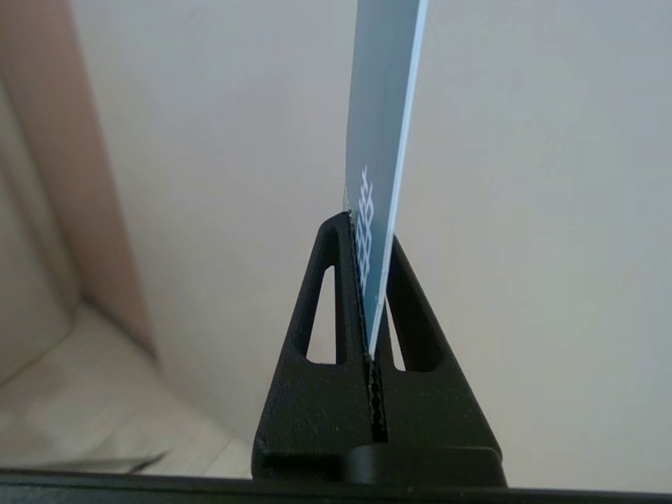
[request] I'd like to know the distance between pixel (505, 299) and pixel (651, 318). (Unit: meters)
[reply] 0.083 meters.
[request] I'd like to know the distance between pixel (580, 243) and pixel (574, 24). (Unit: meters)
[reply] 0.119 meters.
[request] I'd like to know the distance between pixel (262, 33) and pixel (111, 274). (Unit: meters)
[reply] 0.671 meters.
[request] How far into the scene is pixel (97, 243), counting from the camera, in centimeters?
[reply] 79.1 centimeters.
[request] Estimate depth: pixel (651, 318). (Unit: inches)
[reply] 10.6 inches.
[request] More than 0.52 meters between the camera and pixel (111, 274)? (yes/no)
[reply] Yes.
